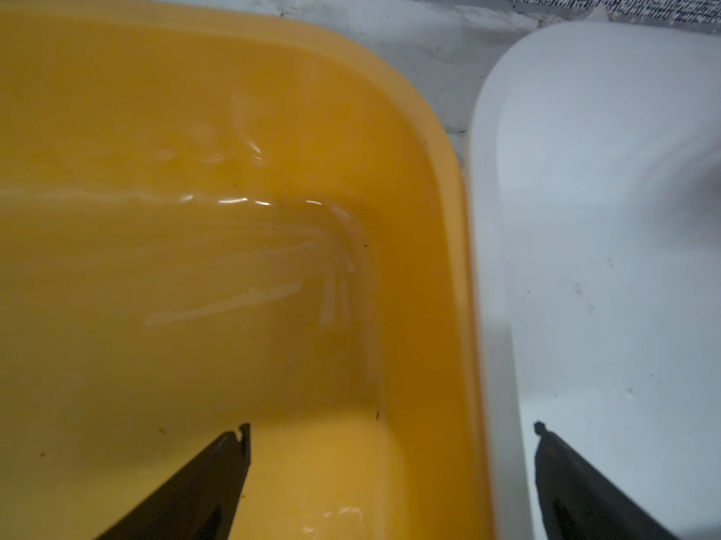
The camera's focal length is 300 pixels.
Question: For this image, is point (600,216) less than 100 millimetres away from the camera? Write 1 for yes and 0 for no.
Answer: 0

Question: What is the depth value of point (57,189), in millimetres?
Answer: about 132 millimetres

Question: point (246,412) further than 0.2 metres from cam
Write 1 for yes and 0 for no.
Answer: 0

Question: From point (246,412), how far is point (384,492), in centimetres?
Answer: about 6.6 centimetres

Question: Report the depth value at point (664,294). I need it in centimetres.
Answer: about 15.2 centimetres

